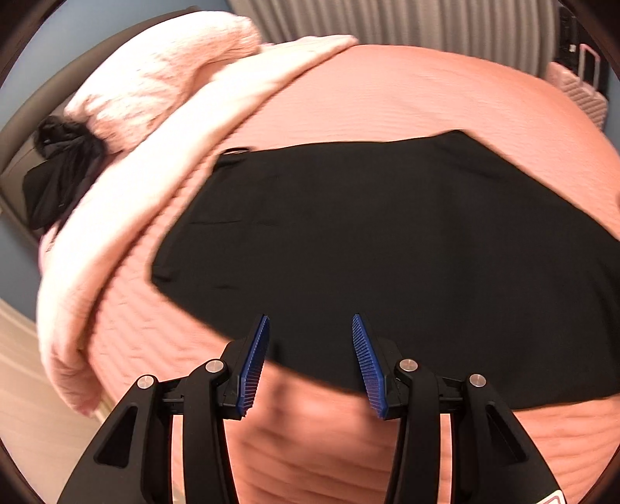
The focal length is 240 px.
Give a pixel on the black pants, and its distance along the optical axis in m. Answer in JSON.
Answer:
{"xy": [388, 247], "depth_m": 0.194}

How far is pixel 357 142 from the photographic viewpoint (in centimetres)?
27.8

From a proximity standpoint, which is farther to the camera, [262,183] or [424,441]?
[262,183]

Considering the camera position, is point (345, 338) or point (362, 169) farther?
point (362, 169)

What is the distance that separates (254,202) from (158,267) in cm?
13.7

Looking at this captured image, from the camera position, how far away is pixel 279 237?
22.1cm

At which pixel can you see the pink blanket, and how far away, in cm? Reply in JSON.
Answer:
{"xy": [127, 216], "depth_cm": 26.3}

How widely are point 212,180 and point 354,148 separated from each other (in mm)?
197

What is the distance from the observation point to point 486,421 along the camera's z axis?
0.04m

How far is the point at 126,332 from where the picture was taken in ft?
0.67

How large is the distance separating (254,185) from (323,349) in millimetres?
203

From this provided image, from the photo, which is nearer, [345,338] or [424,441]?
[424,441]

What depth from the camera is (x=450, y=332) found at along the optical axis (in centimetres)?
14.7

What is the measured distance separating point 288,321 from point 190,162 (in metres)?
0.31

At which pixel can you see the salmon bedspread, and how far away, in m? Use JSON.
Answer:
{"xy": [426, 97], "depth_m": 0.344}

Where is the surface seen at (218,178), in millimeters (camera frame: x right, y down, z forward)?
(-130, -112, 298)

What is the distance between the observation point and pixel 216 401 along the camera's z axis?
6.1cm

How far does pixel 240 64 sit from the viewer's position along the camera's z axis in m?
0.63

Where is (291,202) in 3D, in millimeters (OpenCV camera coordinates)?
(-23, -60, 243)

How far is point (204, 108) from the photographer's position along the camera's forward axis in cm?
41.5
